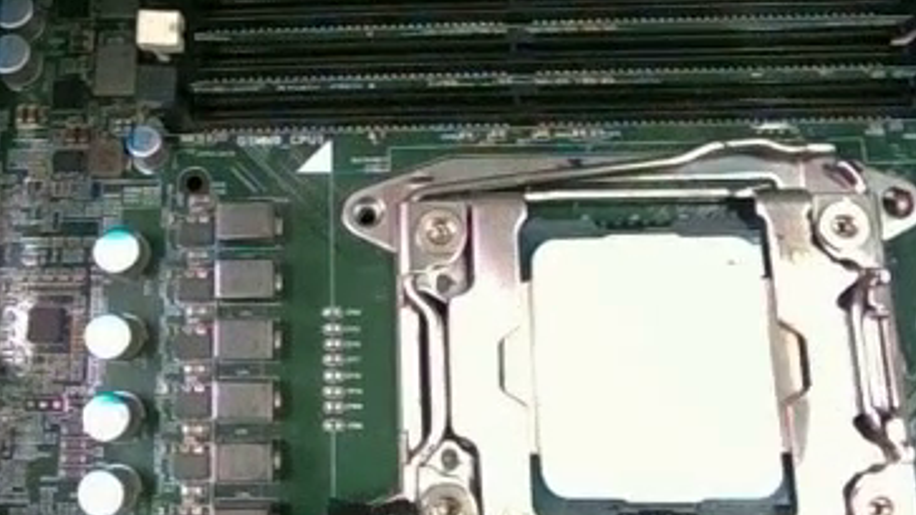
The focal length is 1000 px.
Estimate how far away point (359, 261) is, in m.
0.180
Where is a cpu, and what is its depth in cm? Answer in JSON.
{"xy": [649, 367], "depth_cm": 16.5}
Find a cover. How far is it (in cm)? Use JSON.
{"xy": [488, 372], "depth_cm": 16.8}
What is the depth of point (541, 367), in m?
0.167
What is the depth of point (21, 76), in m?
0.189
